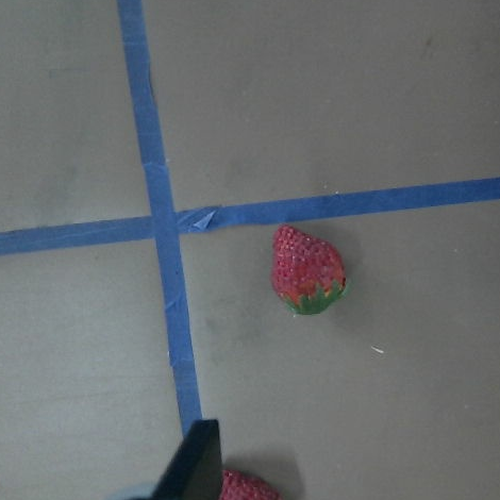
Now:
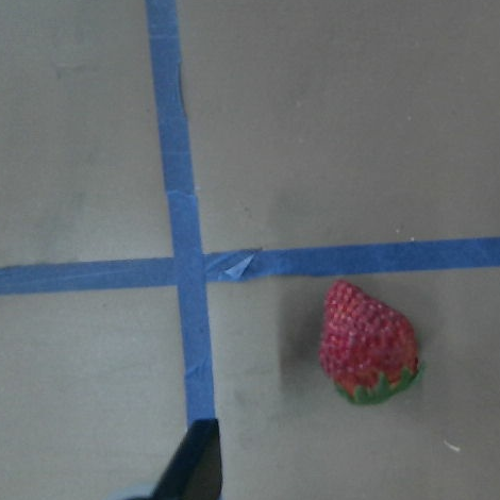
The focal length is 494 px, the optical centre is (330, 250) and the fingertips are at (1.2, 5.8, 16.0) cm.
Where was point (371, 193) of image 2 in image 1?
[303, 158]
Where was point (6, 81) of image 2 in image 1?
[6, 81]
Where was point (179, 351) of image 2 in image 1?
[159, 290]
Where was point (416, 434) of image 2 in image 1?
[349, 342]
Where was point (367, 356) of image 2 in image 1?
[306, 272]
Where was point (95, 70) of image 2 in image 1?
[80, 70]
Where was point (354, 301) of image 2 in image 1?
[295, 236]
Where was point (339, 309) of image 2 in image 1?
[284, 242]
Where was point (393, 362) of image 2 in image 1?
[325, 276]
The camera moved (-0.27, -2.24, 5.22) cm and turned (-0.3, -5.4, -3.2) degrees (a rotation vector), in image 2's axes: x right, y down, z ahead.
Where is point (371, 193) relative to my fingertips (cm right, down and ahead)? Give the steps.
Match in image 1: (303, 158)
Lens distortion: small
With the camera's turn undone = (303, 158) rotated by (0.3, 5.4, 3.2) degrees = (355, 155)
Shift in y = 155 - 193 = -38 px
Pixels from centre = 155 - 250 = -95 px
Depth = (focal length * move down - pixels from centre * move ahead) / shift = (494 * (-2.24) - (-95) * 5.22) / (-38) = (-1106.56 - (-495.9)) / (-38) = -610.66 / (-38) = 16.1 cm
Right of the camera = (x - centre x) * depth / focal length = (371 - 330) * 16.1 / 494 = 1.3 cm
Down from the camera = (y - centre y) * depth / focal length = (193 - 250) * 16.1 / 494 = -1.9 cm
Offset = (right, down, depth) - fingertips = (1.3, -1.9, 16.1) - (1.2, 5.8, 16.0) = (0.1, -7.7, 0.1) cm
Would the fingertips close on that exact spot? no
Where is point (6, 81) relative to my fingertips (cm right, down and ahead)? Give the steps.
Match in image 1: (6, 81)
Lens distortion: small
With the camera's turn undone = (6, 81) rotated by (0.3, 5.4, 3.2) degrees = (78, 72)
Shift in x = 78 - 6 = 72 px
Pixels from centre = 78 - 330 = -252 px
Depth = (focal length * move right - pixels from centre * move ahead) / shift = (494 * (-0.27) - (-252) * 5.22) / 72 = (-133.38 - (-1315.44)) / 72 = 1182.06 / 72 = 16.4 cm
Right of the camera = (x - centre x) * depth / focal length = (6 - 330) * 16.4 / 494 = -10.8 cm
Down from the camera = (y - centre y) * depth / focal length = (81 - 250) * 16.4 / 494 = -5.6 cm
Offset = (right, down, depth) - fingertips = (-10.8, -5.6, 16.4) - (1.2, 5.8, 16.0) = (-12.0, -11.4, 0.4) cm
Would the fingertips close on that exact spot? no
